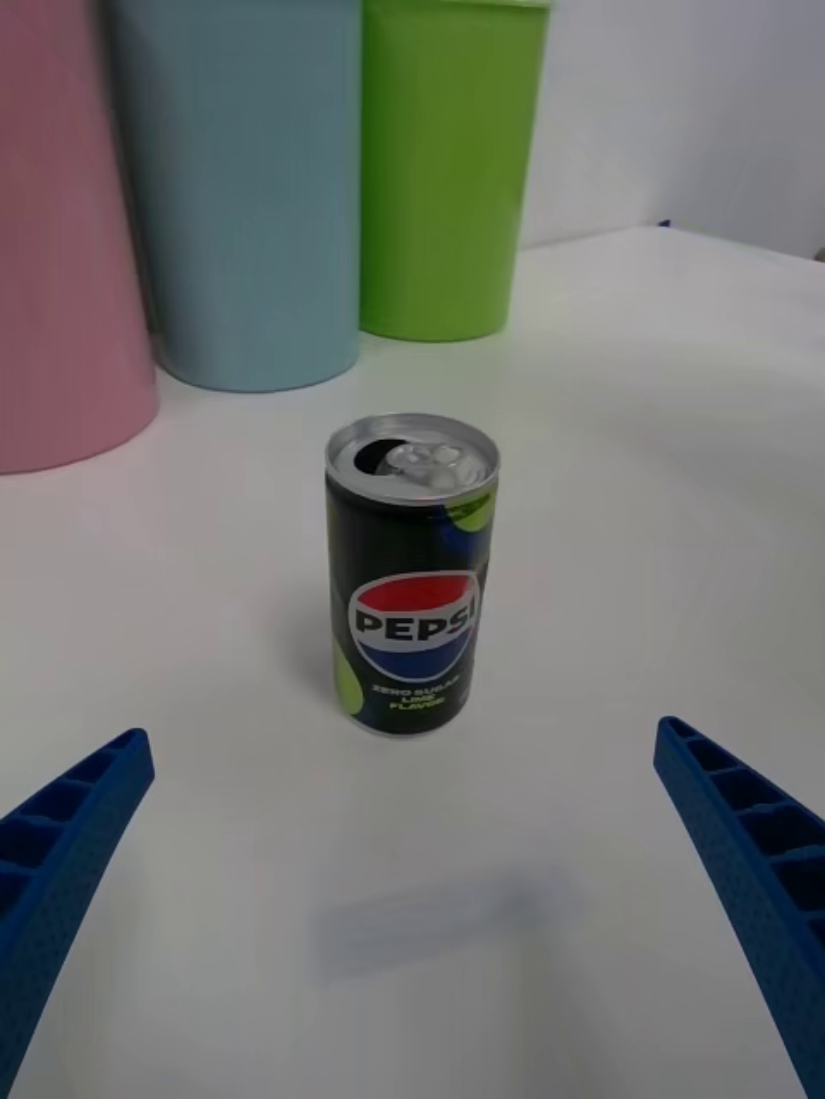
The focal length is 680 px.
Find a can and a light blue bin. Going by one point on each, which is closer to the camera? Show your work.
Can: at (408, 521), depth ≈ 18.7 cm
Light blue bin: at (241, 158), depth ≈ 37.7 cm
Depths: 18.7 < 37.7
Closer: can
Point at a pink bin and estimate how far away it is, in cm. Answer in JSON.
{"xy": [76, 356], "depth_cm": 36.0}
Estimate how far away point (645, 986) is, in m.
0.181
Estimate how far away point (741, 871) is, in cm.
10.5
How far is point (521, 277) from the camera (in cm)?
69.9
